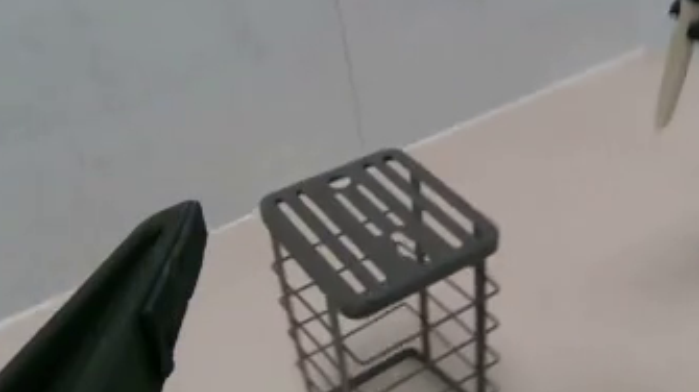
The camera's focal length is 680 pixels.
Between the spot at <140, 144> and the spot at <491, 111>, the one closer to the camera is the spot at <140, 144>.
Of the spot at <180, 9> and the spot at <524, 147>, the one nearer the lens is the spot at <180, 9>.
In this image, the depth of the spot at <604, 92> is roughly 1048 mm.
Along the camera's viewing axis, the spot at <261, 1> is 807 mm out.
